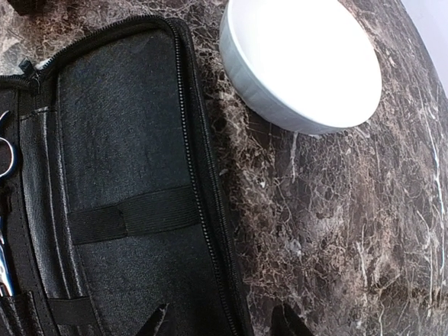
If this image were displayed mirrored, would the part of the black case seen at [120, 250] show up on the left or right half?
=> right
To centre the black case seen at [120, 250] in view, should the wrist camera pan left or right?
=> left
